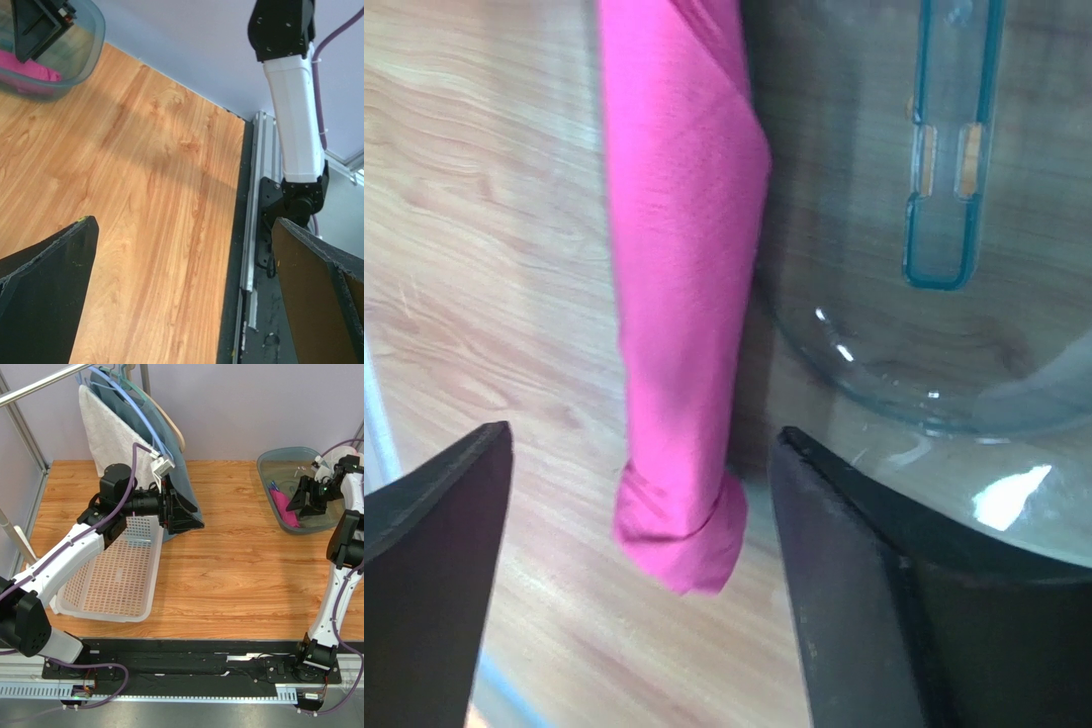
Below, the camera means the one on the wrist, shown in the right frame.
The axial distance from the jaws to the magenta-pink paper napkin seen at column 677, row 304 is 1.8 cm.
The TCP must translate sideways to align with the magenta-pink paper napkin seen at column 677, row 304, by 0.9 cm right.
